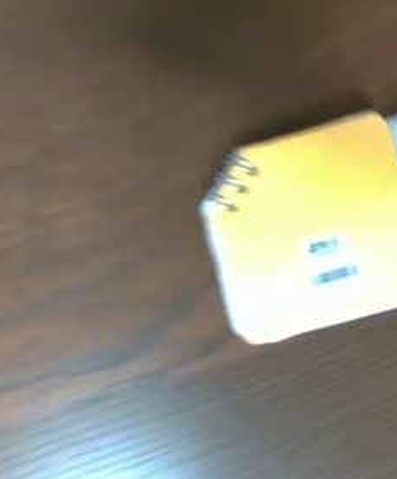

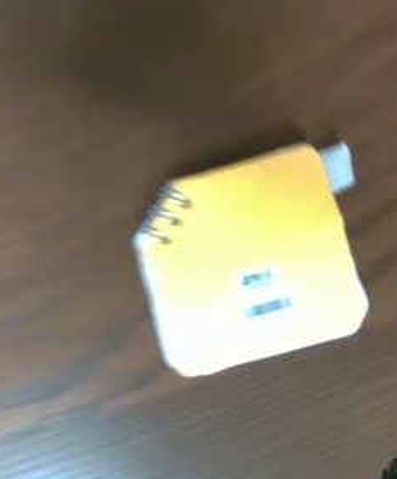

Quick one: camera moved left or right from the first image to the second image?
right
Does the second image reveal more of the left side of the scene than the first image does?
no
